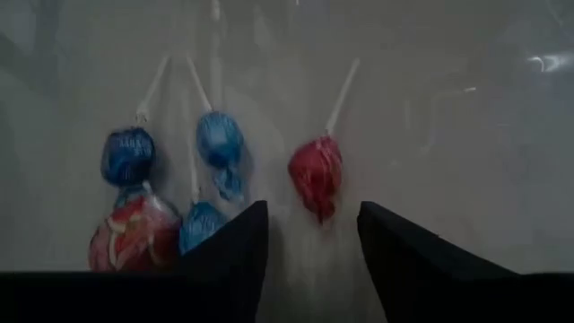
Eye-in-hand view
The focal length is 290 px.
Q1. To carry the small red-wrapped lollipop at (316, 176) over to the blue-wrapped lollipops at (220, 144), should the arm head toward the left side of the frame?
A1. Yes

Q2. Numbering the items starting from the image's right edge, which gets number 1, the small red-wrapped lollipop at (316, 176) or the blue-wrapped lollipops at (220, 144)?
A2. The small red-wrapped lollipop

